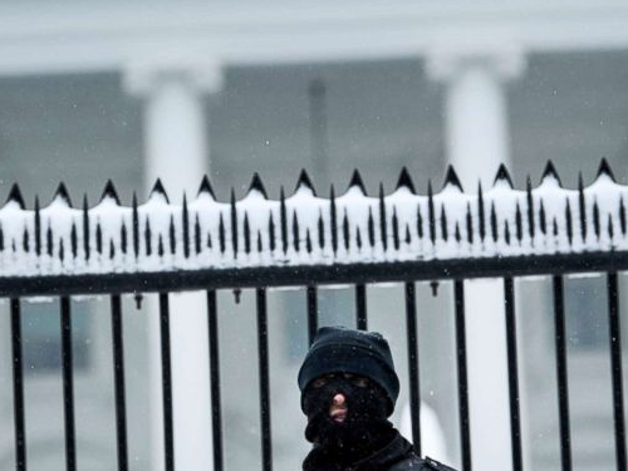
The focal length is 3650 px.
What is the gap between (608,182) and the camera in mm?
10018

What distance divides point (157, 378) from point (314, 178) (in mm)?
10437

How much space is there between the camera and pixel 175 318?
37.7 metres

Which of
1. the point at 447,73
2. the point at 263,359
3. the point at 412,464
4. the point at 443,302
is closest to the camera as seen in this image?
the point at 412,464

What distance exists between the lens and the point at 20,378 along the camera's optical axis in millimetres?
9686

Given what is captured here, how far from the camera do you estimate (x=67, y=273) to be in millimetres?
9724

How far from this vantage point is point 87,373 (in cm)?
5031

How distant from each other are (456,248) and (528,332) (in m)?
39.5

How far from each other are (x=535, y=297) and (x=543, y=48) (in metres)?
9.57

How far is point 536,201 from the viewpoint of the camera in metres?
9.85

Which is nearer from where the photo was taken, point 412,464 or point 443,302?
point 412,464

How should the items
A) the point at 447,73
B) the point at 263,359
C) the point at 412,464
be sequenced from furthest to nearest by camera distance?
the point at 447,73
the point at 263,359
the point at 412,464

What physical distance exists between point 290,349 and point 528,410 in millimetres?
4202

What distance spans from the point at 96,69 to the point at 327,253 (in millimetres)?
31458

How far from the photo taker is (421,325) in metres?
49.6

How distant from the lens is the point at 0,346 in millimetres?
49534

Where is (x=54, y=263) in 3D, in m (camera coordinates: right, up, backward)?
(-0.69, -0.07, -9.76)

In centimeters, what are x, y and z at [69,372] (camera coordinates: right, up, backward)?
(-64, -36, -956)

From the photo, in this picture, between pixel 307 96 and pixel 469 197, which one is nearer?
pixel 469 197

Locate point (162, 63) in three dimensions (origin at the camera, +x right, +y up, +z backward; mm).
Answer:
(-1677, 1907, -40508)

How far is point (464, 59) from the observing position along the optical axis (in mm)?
40422

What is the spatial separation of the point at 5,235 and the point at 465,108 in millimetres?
30520
